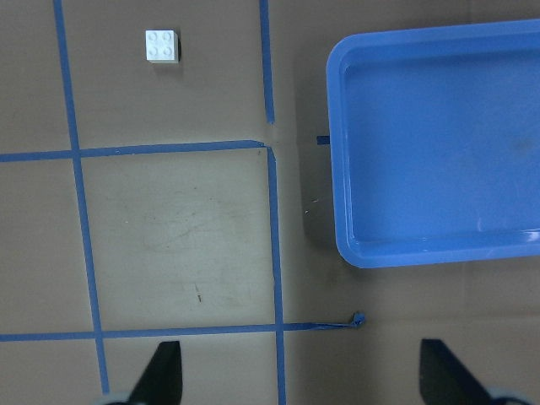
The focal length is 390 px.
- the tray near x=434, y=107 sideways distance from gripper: 0.181 m right
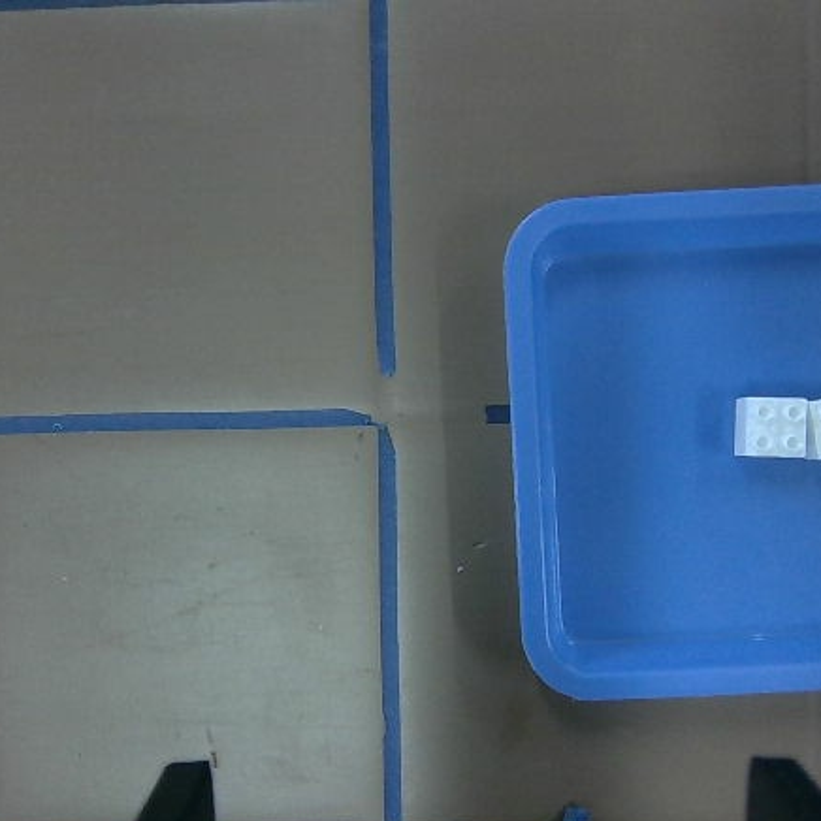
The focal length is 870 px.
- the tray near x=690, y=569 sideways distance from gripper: 0.141 m right
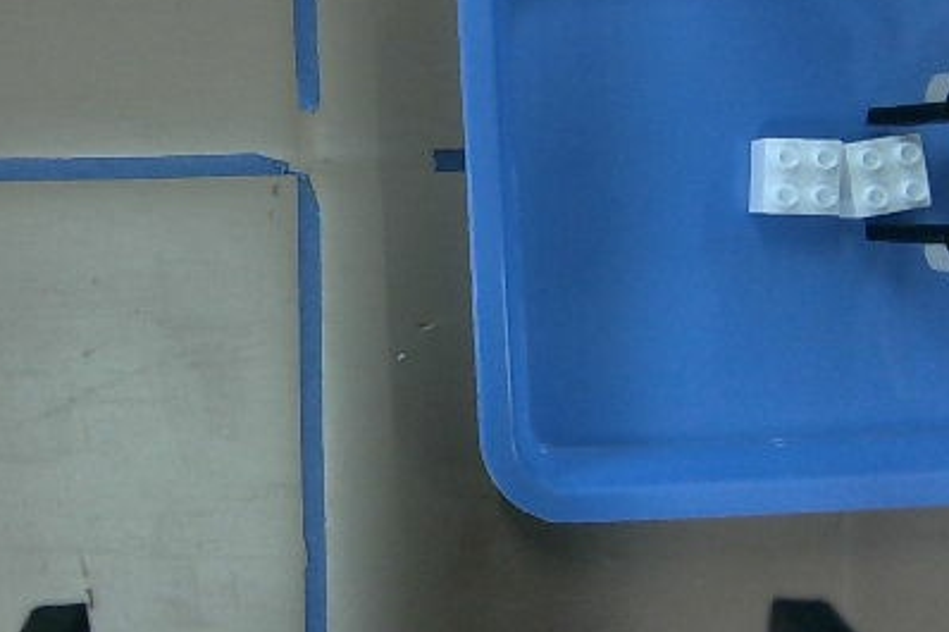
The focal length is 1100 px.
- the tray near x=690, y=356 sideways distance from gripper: 0.139 m right
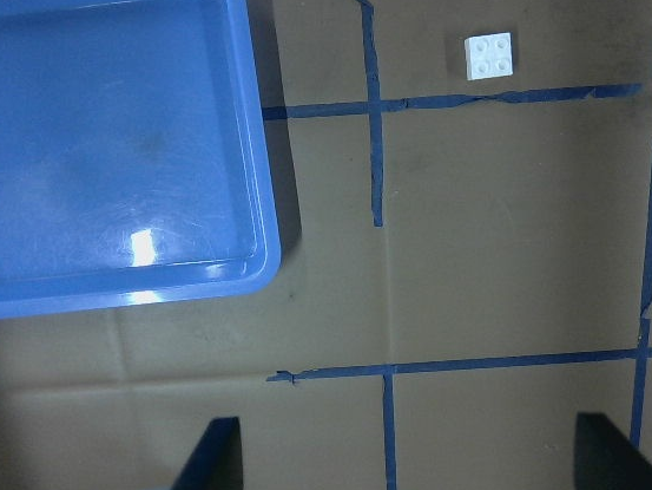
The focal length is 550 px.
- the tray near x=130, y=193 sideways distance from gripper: 0.212 m left
